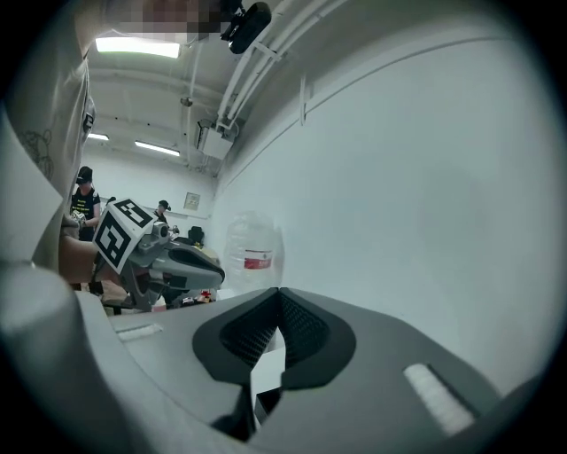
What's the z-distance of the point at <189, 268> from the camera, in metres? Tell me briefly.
Depth: 0.160 metres.

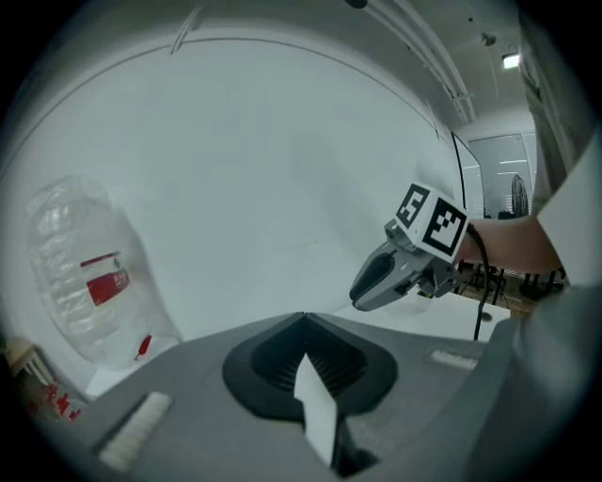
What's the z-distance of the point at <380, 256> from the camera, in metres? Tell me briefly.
Depth: 0.214 metres.

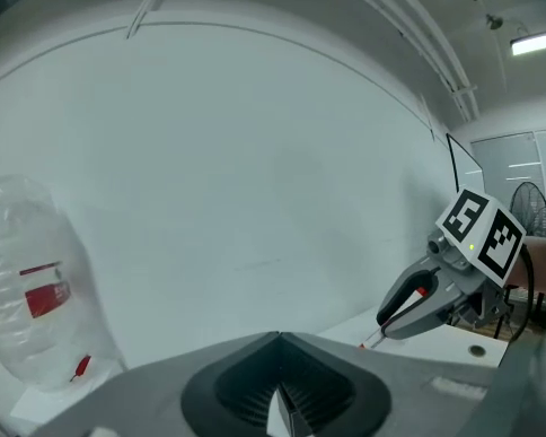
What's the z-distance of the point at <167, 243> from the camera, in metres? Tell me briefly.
Depth: 0.430 metres.

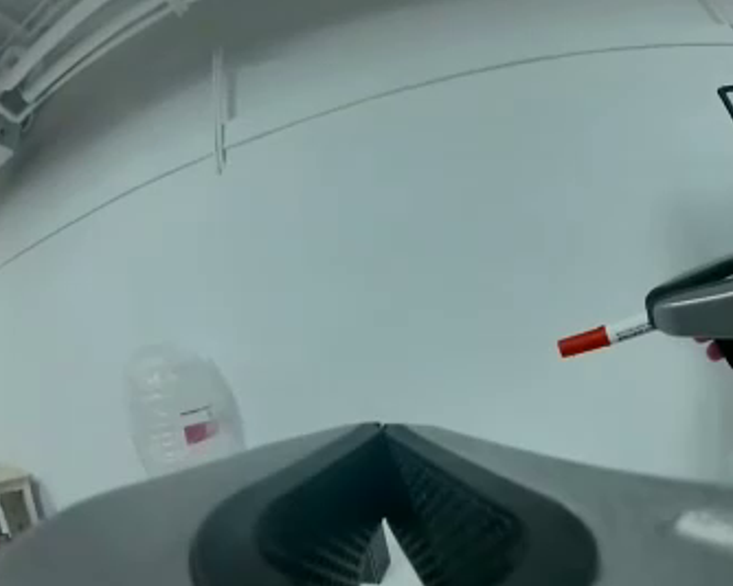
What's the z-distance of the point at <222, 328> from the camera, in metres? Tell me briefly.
Depth: 1.109 metres.

